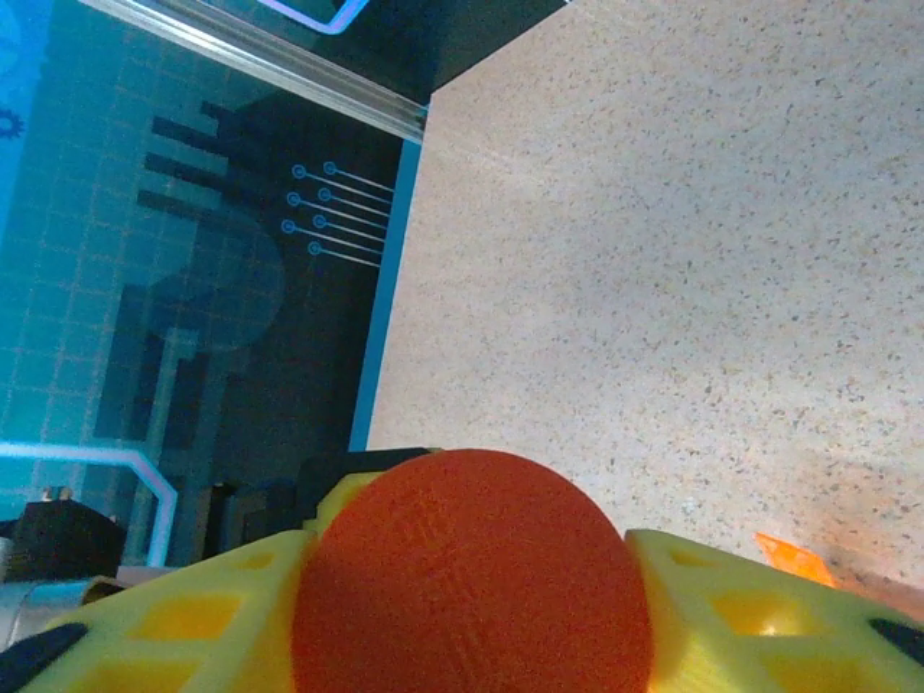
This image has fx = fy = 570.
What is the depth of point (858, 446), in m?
0.27
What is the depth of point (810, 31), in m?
0.33
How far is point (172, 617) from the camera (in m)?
0.07
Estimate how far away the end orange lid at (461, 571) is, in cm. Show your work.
Real span ~ 4.7 cm
Edge pixels: (303, 571), (638, 571)
Apparent span = 638 - 303 = 335 px
Depth = focal length * real span / apparent span = 570 * 4.7 / 335 = 8.0 cm
